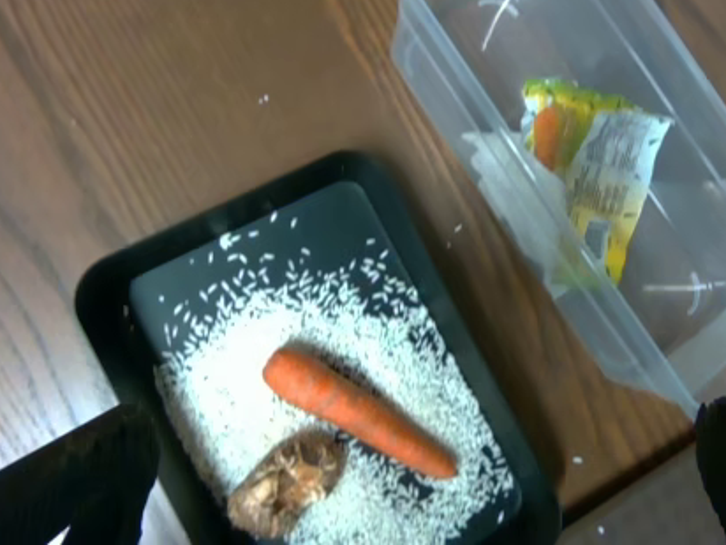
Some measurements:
true distance the black tray @ (129,350) to the carrot @ (302,378) (inches):
4.1
the carrot @ (302,378) grip opening (inches):
1.0
the carrot @ (302,378) len (inches):
5.2
